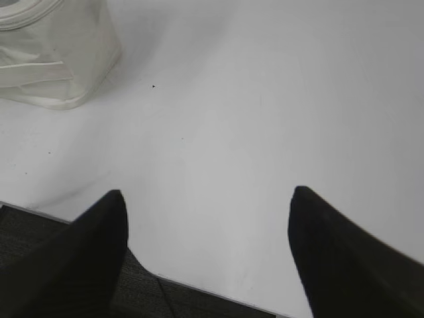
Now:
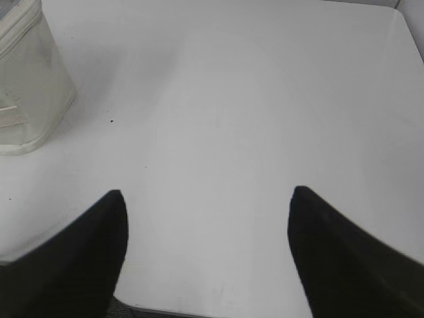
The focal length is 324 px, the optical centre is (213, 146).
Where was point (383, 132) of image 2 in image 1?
out of view
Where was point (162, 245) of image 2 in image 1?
[191, 220]
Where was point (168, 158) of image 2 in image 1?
[206, 132]
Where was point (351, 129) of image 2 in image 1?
[407, 126]
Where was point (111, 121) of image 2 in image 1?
[153, 86]
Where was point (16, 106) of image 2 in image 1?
[62, 61]
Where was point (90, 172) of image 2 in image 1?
[127, 136]
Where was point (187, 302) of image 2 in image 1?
[209, 280]
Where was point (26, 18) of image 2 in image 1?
out of view
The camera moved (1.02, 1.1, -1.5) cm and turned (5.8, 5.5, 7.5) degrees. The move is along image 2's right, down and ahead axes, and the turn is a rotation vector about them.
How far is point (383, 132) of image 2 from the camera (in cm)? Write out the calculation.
Same point in image 1: out of view, so can't triangulate
Depth ≈ 42.8 cm
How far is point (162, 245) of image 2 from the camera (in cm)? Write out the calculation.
Same point in image 1: (191, 220)
Lens distortion: small
Without the rotation = (191, 220) rotated by (-5.8, -5.5, -7.5) degrees = (171, 261)
Disparity in y = 261 − 245 = 16 px
Pixels from centre = 261 − 146 = 115 px
Depth = (focal length × move down − pixels from centre × move ahead) ÷ disparity = (324 × 1.1 − 115 × (-1.5)) ÷ 16 = (356.4 − (-172.5)) ÷ 16 = 528.9 ÷ 16 = 33.1 cm
